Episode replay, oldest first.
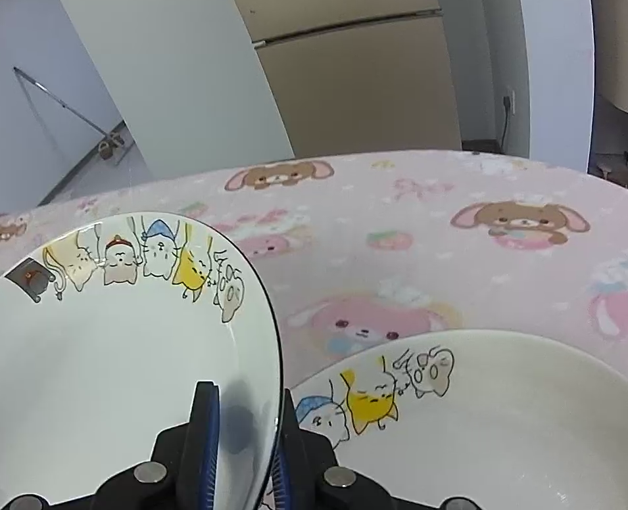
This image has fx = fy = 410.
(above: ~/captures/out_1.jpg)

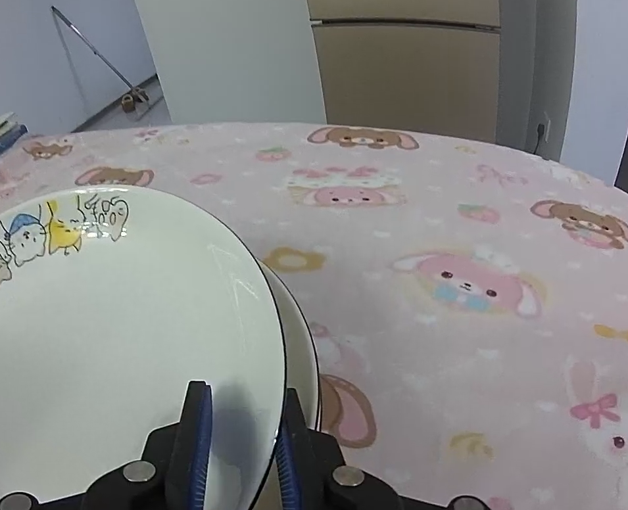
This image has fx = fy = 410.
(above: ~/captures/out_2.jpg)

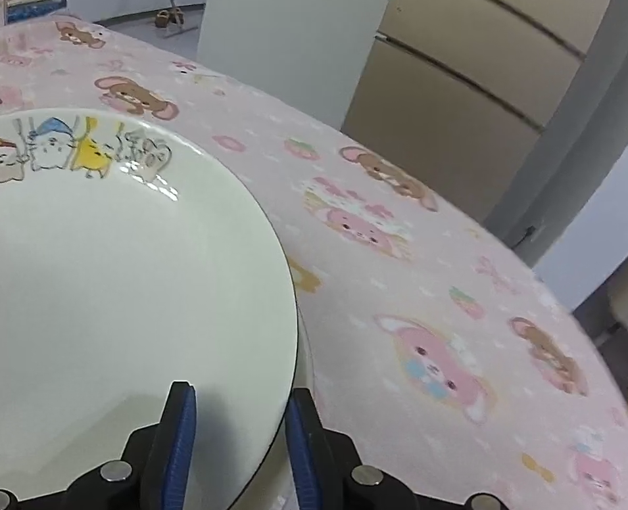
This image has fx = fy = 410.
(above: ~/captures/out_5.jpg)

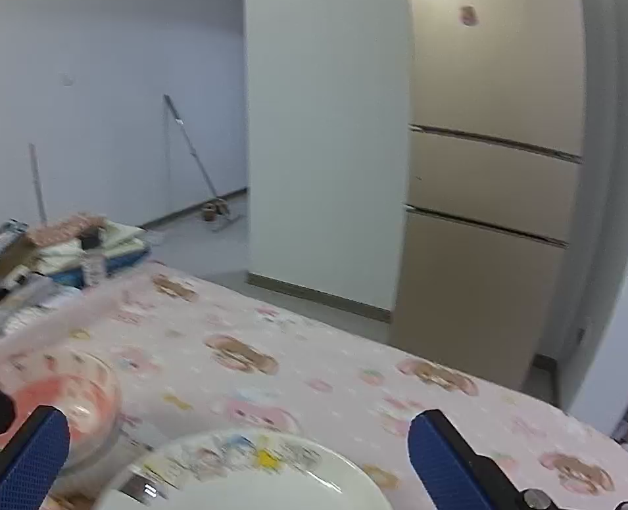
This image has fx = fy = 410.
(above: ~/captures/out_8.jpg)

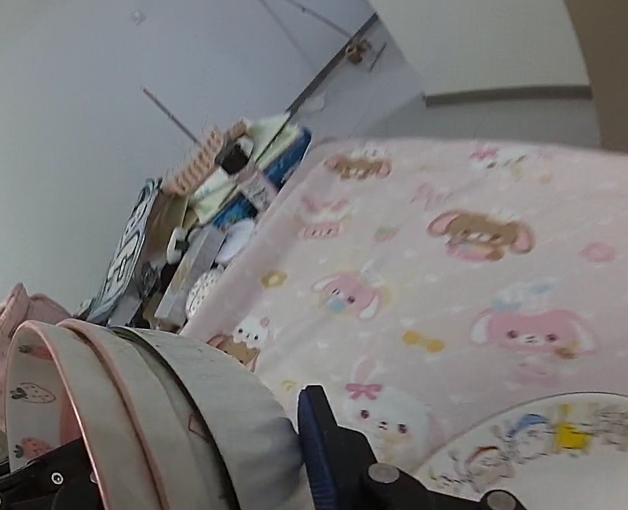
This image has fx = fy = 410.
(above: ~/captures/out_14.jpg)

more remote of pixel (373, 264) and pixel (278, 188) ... pixel (278, 188)
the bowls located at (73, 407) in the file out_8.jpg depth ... 29 centimetres
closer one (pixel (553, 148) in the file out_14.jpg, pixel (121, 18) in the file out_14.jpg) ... pixel (553, 148) in the file out_14.jpg
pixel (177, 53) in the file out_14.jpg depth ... 227 centimetres
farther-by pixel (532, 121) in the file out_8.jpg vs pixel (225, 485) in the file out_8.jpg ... 70 centimetres
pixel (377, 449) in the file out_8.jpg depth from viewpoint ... 34 centimetres
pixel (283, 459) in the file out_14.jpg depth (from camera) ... 9 centimetres
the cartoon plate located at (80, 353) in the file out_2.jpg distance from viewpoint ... 15 centimetres
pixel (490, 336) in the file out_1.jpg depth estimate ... 15 centimetres
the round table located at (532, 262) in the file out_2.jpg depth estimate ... 23 centimetres
